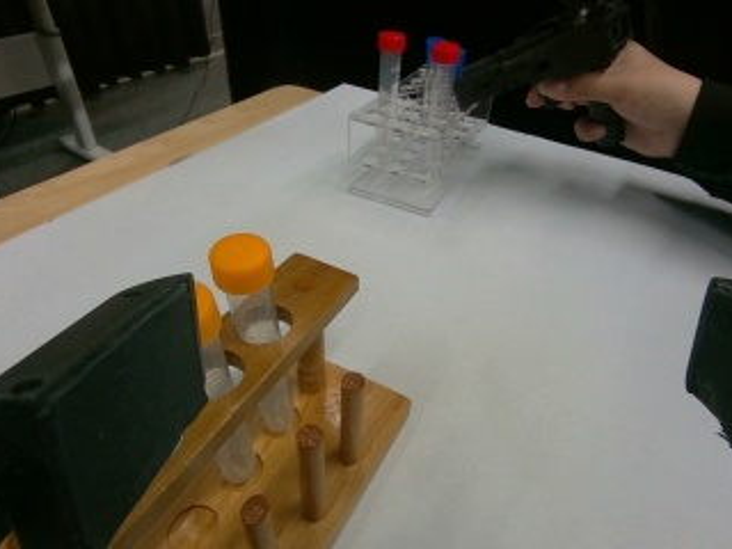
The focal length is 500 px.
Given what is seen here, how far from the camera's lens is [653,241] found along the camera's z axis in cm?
40.5

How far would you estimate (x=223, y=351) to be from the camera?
0.17 metres

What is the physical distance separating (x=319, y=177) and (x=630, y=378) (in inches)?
12.22

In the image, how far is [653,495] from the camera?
0.24 m

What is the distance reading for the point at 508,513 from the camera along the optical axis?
229mm

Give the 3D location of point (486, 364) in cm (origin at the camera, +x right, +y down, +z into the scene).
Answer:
(7.3, 5.5, 29.8)

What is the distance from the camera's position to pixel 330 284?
22.1cm

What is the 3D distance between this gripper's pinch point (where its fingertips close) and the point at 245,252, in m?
0.08

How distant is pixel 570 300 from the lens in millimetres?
345

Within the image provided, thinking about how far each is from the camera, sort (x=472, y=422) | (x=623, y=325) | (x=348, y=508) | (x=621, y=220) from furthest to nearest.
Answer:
1. (x=621, y=220)
2. (x=623, y=325)
3. (x=472, y=422)
4. (x=348, y=508)

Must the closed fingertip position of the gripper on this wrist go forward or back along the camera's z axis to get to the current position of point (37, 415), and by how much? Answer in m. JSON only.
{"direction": "back", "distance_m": 0.056}

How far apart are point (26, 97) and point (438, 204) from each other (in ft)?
7.10

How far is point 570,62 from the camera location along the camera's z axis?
14.25 inches

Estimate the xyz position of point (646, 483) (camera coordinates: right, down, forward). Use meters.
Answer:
(0.142, 0.106, 0.241)

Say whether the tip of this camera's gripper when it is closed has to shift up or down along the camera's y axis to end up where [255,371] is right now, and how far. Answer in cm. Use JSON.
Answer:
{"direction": "down", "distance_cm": 2.8}

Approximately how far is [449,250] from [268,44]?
129.6 cm

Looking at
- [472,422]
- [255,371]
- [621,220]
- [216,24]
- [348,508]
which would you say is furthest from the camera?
[216,24]

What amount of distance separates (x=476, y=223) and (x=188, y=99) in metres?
2.11

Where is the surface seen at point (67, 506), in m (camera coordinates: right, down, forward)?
(-0.035, 0.028, 0.061)

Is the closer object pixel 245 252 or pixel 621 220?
pixel 245 252

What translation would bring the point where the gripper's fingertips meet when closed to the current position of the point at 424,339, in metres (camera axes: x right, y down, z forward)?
(0.020, 0.034, 0.201)

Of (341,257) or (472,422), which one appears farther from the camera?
(341,257)

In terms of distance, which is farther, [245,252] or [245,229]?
[245,229]

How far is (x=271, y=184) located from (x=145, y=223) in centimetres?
11.1

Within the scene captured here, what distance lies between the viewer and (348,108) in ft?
1.96

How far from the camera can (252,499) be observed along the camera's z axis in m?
0.16

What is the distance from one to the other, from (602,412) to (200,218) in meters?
0.32
